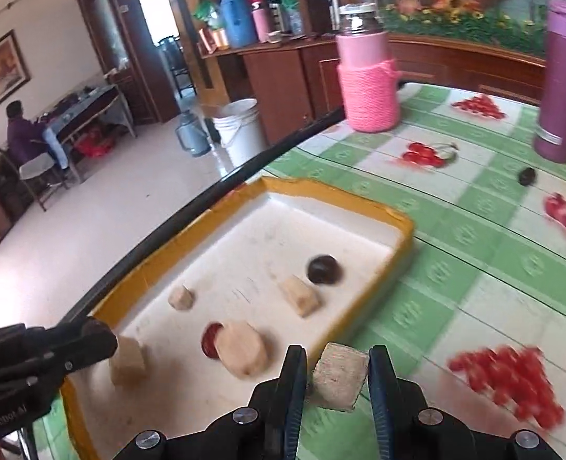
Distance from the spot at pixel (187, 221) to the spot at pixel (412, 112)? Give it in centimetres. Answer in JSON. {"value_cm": 37.0}
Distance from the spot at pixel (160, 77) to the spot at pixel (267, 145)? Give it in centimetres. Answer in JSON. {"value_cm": 228.7}
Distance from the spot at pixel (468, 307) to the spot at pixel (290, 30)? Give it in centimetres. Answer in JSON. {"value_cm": 167.3}
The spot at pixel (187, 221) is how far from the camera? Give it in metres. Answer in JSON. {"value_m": 0.378}
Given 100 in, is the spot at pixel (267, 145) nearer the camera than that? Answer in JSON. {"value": true}
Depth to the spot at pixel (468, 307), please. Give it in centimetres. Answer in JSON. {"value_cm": 20.5}
